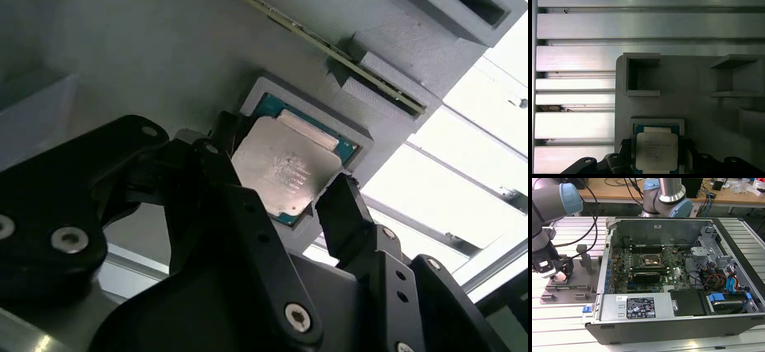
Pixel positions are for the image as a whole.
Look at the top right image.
Roughly how far is the chip at x=656, y=150 from the surface at x=698, y=100 in the actual scene (mm)? -> 71 mm
Let me know the depth of the surface at x=577, y=39. (in mm) -> 172 mm
I want to know how far the surface at x=746, y=6 is from the camera. (in mm) -> 175 mm
Has the surface at x=698, y=100 got more than 87 mm of space between it and the camera? Reply YES or NO. -> YES
I'd like to know which is nearer the camera: the surface at x=590, y=25 or the chip at x=656, y=150. -> The chip at x=656, y=150
